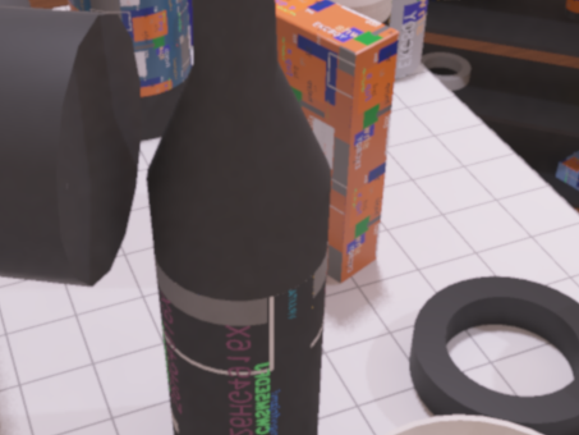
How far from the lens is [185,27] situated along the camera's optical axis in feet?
2.305

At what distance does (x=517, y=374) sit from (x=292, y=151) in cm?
26.0

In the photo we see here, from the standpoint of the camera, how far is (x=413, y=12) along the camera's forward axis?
0.760m

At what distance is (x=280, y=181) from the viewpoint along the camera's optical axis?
1.168ft

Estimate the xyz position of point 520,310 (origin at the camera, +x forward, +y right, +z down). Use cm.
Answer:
(56.9, 13.8, 5.6)

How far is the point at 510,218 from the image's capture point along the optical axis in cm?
66.0

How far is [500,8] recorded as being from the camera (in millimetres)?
1781

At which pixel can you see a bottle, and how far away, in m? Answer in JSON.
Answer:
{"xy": [240, 242], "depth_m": 0.360}

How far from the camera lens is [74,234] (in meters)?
0.343

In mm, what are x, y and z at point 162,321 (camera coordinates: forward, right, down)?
(420, -57, 47)

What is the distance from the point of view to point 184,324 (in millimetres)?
399

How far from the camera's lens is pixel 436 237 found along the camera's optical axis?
2.110ft
